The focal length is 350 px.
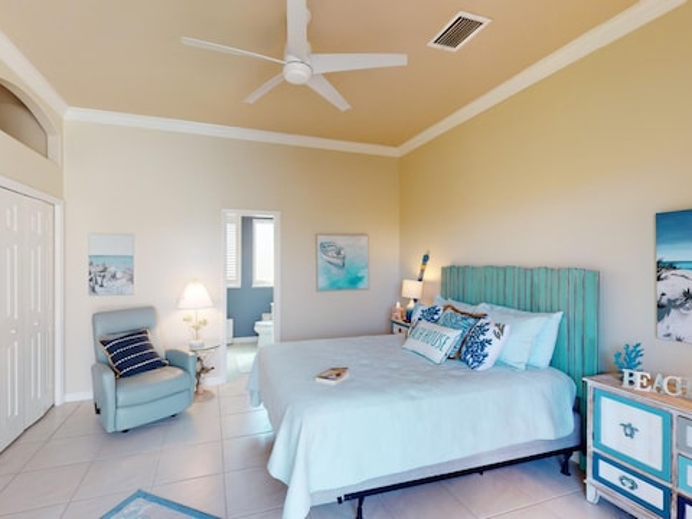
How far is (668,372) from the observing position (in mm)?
2231

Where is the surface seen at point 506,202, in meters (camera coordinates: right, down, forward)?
(1.46, -0.52, 3.33)

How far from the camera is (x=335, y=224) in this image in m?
4.74

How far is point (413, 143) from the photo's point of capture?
468cm

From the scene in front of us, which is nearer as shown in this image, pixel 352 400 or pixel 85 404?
pixel 352 400

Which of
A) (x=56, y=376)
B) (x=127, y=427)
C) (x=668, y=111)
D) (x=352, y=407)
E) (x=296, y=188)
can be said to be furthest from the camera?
(x=296, y=188)

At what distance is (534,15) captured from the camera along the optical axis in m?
2.36

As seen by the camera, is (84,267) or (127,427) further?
(84,267)

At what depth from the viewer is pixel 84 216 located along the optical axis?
354cm

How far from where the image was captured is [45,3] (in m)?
2.04

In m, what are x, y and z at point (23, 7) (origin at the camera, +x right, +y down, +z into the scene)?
(-2.05, -1.60, 2.07)

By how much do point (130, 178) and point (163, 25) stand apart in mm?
1971

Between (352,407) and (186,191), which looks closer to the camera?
(352,407)

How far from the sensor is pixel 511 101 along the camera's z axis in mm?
3246

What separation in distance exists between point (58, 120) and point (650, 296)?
5.22 metres

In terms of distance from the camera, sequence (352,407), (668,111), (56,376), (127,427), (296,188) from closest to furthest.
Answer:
1. (352,407)
2. (668,111)
3. (127,427)
4. (56,376)
5. (296,188)

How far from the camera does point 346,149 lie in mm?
4759

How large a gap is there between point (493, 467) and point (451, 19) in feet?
9.64

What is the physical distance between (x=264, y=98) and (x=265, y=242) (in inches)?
135

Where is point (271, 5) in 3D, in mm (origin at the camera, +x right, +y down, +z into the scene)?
(-472, -1587, 2149)

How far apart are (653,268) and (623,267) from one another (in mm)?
173

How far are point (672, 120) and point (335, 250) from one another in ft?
10.9

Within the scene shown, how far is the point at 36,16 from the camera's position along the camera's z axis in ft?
7.05
